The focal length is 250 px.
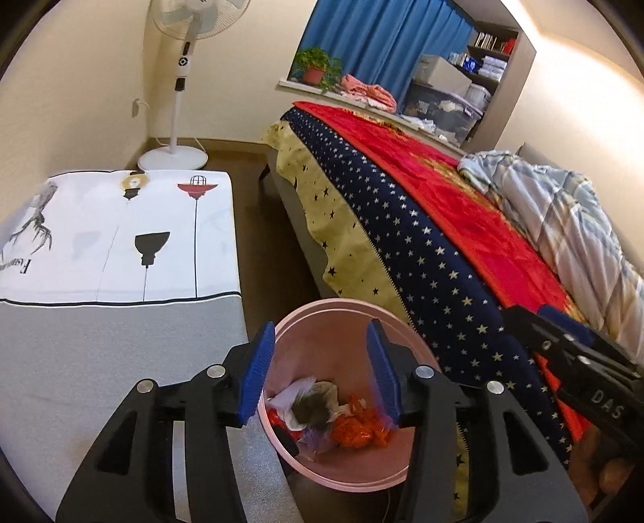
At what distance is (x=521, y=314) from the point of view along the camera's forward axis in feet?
0.348

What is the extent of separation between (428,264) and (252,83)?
1.383 metres

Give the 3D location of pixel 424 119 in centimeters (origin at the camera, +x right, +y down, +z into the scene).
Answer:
(89.2, -124.6, 176.1)

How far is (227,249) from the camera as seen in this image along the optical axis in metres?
0.321

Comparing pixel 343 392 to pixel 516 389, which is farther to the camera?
pixel 343 392

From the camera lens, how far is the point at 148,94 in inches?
32.77

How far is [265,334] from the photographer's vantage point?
0.340 feet

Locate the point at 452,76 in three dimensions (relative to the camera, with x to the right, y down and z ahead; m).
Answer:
(1.216, -1.736, 1.579)

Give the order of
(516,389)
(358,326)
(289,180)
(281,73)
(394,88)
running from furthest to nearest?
1. (394,88)
2. (281,73)
3. (289,180)
4. (358,326)
5. (516,389)

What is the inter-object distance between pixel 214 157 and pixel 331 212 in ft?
3.575

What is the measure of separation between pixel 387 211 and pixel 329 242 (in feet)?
0.612

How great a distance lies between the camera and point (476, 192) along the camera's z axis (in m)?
0.663

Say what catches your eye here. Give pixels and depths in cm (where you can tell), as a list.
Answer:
- white printed tabletop [101, 225]
- pink bin [350, 479]
- bed [443, 225]: 32.9 cm

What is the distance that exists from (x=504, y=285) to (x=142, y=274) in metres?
0.461

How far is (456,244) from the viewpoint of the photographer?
30.7cm

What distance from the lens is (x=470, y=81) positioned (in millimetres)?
1630

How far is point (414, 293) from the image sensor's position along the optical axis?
33.7 centimetres

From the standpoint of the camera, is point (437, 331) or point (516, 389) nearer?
point (516, 389)
